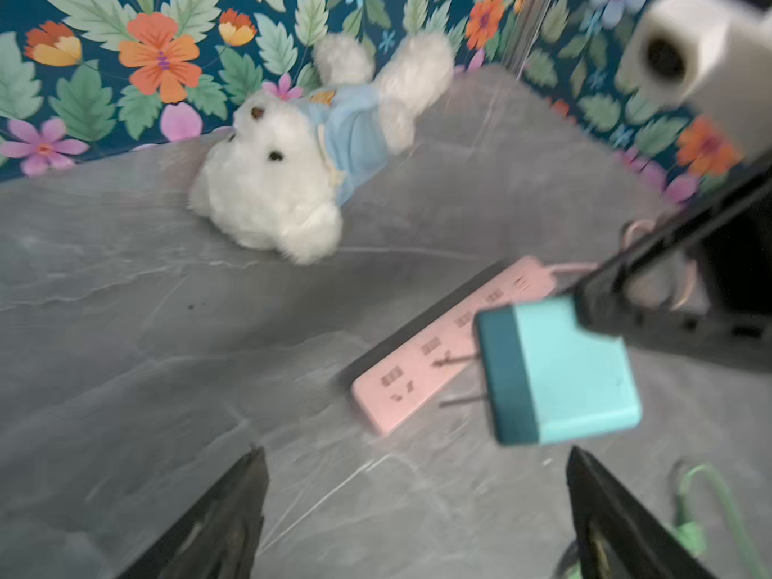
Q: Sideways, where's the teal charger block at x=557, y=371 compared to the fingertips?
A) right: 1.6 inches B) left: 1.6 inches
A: A)
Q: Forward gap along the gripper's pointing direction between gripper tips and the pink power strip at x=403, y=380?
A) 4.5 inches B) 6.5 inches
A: B)
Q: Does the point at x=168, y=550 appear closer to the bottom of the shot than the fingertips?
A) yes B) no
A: A)
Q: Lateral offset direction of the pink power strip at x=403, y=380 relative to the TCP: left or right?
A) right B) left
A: B)
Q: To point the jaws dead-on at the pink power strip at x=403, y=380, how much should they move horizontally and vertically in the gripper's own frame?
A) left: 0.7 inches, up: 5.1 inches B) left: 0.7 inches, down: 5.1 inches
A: B)
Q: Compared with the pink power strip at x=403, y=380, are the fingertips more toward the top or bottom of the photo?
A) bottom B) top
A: A)
